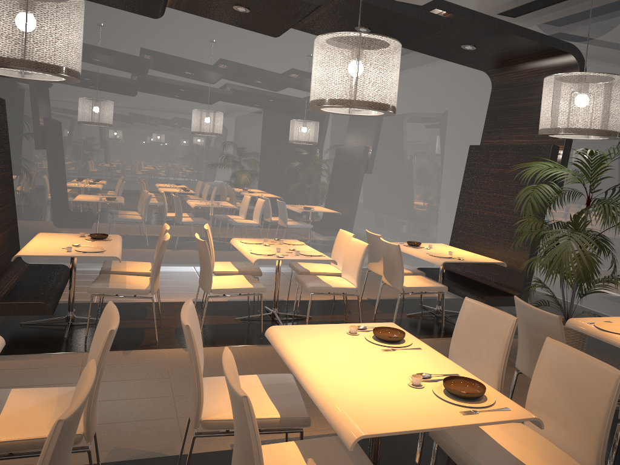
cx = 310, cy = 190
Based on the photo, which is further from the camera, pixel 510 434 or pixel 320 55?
pixel 320 55

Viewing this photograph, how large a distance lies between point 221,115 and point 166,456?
5.14 m

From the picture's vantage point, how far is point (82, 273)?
6.67 m

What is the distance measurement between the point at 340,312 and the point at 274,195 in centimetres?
236

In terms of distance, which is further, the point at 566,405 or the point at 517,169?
the point at 517,169

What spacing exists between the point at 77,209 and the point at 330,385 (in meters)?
5.62

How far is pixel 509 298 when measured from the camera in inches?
214

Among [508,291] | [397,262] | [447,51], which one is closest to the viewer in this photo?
[397,262]

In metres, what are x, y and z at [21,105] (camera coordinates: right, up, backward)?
(-3.52, 1.03, -6.53)

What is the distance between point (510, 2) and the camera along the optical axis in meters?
7.10

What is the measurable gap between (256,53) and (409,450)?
5666 mm

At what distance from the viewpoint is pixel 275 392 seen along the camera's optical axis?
262 cm

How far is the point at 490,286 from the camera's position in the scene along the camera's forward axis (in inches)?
230

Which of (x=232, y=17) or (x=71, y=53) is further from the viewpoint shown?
(x=232, y=17)

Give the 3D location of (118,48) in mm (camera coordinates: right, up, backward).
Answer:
(-2441, 1818, -6841)

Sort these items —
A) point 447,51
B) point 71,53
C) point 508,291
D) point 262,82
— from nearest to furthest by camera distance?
point 71,53 → point 508,291 → point 447,51 → point 262,82

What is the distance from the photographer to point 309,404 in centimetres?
355

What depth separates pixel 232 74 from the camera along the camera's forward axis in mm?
7330

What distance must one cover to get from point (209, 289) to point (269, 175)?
10.6 ft

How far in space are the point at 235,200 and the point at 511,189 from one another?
11.9 feet

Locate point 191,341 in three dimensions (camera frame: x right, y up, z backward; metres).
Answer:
(-0.51, -0.65, -2.30)

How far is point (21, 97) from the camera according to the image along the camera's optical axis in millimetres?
6526

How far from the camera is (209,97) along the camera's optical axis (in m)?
7.26
